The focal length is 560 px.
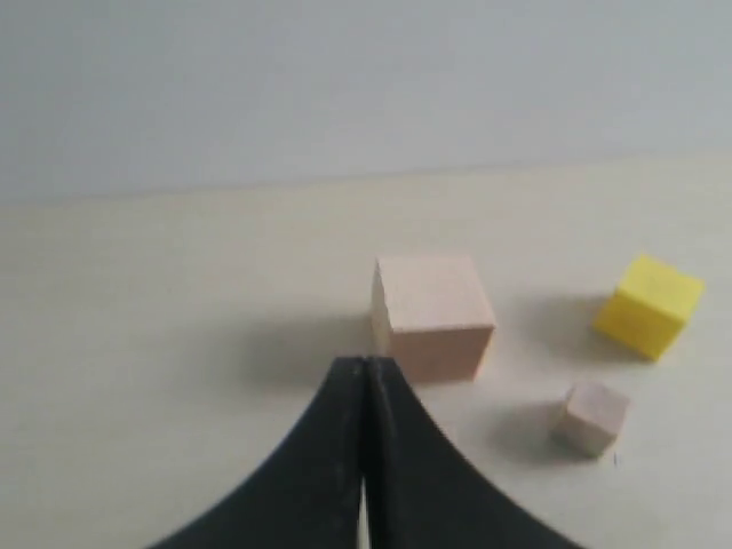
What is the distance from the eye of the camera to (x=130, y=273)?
21.03 inches

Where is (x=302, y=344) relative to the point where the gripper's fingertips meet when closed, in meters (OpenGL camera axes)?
(-0.055, -0.051, -0.364)

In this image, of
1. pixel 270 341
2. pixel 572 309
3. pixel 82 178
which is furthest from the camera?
pixel 82 178

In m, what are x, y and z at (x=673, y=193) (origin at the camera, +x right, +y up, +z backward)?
(0.370, 0.066, -0.682)

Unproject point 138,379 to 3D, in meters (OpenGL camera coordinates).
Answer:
(-0.179, -0.104, -0.451)

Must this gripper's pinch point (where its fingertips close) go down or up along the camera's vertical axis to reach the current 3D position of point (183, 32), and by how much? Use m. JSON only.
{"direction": "up", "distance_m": 0.225}

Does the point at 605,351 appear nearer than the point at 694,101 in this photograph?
Yes

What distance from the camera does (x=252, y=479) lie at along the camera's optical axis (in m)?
0.07

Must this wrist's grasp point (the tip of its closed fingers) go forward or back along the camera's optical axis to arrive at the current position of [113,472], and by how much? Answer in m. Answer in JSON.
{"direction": "forward", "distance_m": 0.276}

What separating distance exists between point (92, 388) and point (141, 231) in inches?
7.33

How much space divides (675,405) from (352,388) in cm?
45.3

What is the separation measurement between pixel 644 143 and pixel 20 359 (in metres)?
0.74

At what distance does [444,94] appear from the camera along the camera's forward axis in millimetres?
616

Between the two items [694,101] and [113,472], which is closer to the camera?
[113,472]

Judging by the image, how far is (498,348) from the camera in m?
0.49

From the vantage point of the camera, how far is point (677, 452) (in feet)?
1.41

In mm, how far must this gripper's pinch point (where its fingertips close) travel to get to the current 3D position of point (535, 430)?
359

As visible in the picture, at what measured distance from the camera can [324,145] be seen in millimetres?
630

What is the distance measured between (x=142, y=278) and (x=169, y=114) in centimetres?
16.4

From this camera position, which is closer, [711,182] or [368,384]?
[368,384]

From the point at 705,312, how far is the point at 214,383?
453 millimetres

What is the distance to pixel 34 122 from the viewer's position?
1.760ft

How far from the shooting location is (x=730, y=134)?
2.510ft

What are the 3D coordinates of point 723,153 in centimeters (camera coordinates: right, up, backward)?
(47.7, 12.6, -75.5)

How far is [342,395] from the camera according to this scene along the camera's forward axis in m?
0.10

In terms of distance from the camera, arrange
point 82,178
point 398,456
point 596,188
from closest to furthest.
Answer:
point 398,456 → point 82,178 → point 596,188

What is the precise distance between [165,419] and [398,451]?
0.39 m
